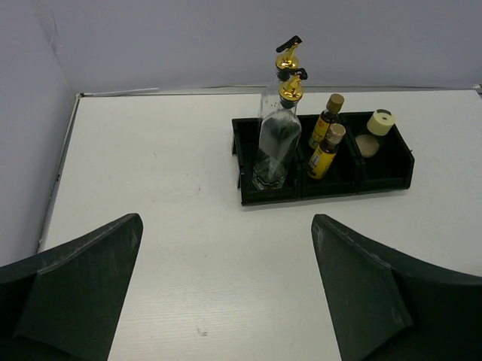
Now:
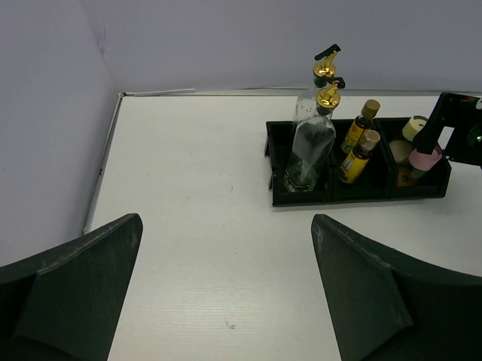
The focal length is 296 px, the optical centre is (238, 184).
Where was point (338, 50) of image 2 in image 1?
[299, 41]
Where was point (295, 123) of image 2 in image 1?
[261, 120]
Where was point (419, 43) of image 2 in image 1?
[379, 39]
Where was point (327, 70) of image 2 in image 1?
[290, 62]
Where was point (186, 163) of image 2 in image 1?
[150, 165]
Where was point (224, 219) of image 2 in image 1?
[192, 221]
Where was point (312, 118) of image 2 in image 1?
[277, 112]
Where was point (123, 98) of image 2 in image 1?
[81, 99]
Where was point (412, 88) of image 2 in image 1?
[374, 84]
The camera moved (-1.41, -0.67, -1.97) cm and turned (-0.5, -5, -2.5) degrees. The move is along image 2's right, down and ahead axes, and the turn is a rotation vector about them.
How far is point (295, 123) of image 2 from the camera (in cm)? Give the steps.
Same point in image 1: (261, 120)
Lens distortion: small
Without the rotation = (261, 120) rotated by (0.5, 5, 2.5) degrees = (290, 118)
Shift in x = 290 − 295 = -5 px, too small to triangulate
Estimated depth ≈ 55.3 cm
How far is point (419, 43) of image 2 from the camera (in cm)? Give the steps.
Same point in image 1: (379, 39)
Lens distortion: small
Without the rotation = (379, 39) rotated by (0.5, 5, 2.5) degrees = (420, 36)
Shift in y = 36 − 43 = -7 px, too small to triangulate
Estimated depth ≈ 71.0 cm
